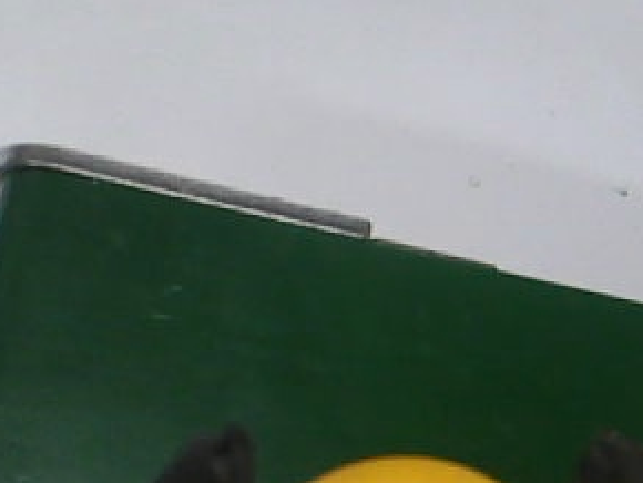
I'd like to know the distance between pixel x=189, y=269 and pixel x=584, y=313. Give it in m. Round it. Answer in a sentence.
The estimated distance from pixel x=584, y=313 to pixel x=189, y=269 is 0.09 meters.
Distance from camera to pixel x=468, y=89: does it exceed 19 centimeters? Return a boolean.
true
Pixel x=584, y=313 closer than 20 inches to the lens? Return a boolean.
true
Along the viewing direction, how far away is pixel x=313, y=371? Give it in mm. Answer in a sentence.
The distance between the lens and pixel x=313, y=371 is 233 millimeters.
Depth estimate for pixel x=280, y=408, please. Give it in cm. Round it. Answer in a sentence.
The distance between the lens and pixel x=280, y=408 is 23 centimeters.
